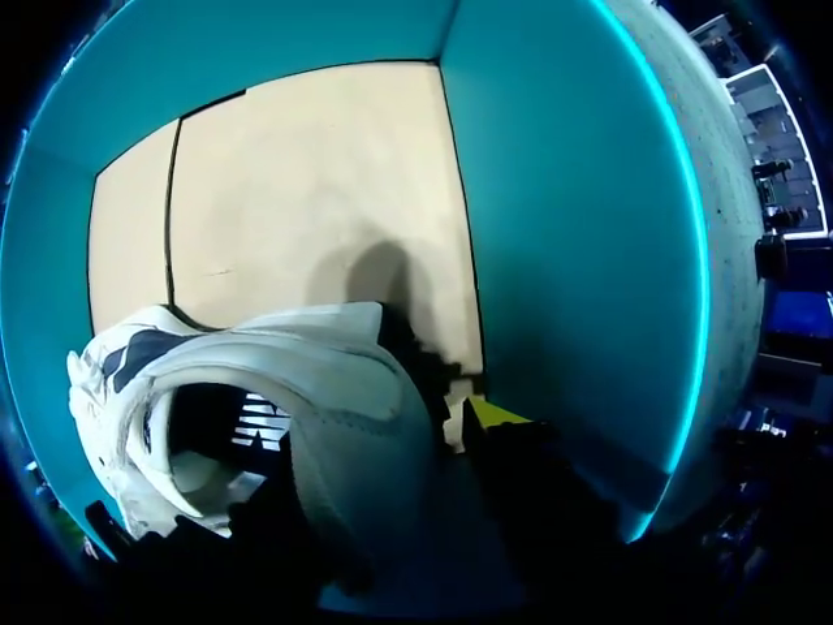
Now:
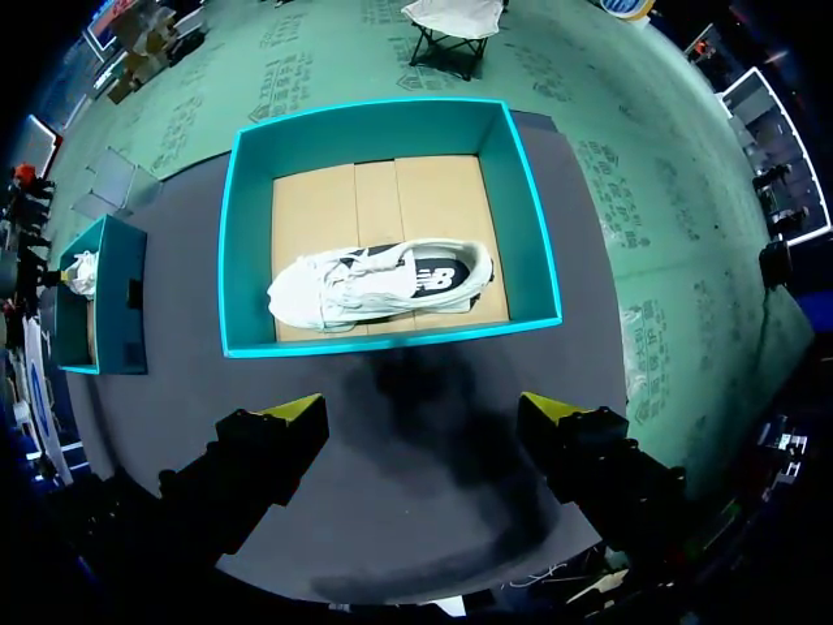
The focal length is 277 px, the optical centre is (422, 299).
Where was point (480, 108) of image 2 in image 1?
out of view
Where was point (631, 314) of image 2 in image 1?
hidden
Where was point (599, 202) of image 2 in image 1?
hidden
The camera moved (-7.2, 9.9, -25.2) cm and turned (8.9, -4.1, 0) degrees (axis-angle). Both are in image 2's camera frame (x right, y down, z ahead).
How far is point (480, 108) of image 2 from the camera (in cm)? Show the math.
Same point in image 1: out of view, so can't triangulate
Depth by eye ≈ 30.8 cm
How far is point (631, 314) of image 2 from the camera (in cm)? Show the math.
Same point in image 1: hidden, so can't triangulate
Depth by eye ≈ 126.7 cm
